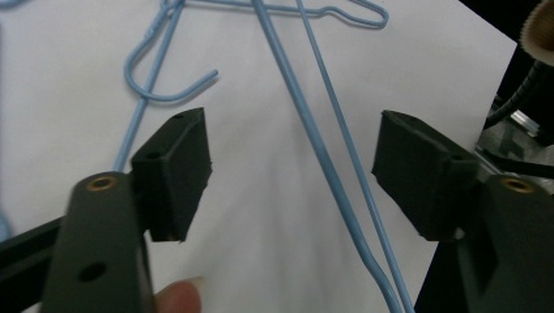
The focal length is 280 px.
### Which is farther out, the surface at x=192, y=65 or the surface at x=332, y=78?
surface at x=332, y=78

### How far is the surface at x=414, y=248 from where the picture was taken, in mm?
203

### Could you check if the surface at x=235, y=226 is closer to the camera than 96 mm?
No.

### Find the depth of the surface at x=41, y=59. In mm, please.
178

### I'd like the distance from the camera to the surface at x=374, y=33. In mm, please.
287

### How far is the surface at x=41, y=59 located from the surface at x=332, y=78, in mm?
210

